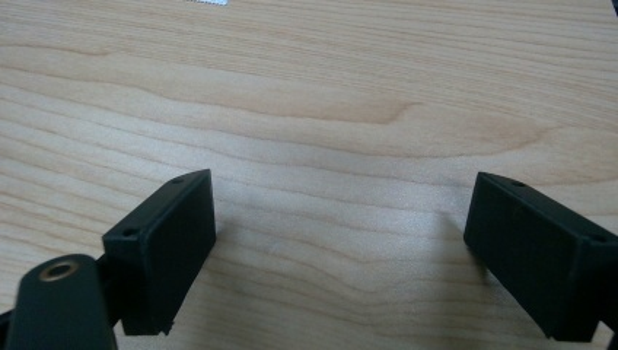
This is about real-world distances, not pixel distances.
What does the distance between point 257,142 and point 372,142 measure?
2.17 inches

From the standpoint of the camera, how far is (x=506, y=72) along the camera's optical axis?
0.527 ft

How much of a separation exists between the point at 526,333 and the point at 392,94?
11.8 centimetres

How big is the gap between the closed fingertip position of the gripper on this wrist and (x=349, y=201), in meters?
0.03

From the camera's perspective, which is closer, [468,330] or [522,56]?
[468,330]

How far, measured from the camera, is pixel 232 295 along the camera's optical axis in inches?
5.25

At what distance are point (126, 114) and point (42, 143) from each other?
0.04 metres

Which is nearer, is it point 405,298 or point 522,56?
point 405,298

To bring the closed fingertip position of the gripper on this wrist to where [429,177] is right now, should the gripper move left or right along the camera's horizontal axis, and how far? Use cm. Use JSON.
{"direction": "right", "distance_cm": 4.6}

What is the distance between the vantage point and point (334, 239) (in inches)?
5.43

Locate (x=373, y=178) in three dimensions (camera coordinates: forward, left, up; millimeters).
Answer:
(145, -30, -1)

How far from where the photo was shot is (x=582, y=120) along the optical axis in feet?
0.49

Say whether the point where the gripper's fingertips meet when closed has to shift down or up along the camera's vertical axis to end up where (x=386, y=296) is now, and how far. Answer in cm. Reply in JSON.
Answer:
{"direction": "down", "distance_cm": 4.2}

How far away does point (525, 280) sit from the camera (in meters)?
0.08

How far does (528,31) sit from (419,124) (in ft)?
0.29

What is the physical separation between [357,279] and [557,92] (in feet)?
0.44

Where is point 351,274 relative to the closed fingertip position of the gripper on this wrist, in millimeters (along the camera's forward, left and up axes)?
(21, -10, -34)

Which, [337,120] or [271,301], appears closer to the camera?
[271,301]

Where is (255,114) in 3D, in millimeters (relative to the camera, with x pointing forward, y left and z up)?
(158, 26, 31)

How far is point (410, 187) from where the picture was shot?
14.3cm

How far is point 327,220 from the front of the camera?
140 millimetres

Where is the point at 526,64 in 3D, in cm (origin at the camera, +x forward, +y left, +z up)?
(16.2, -11.3, 5.7)

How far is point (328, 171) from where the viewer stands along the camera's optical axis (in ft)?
0.48

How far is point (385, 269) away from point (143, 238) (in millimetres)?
98

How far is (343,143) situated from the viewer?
150 mm
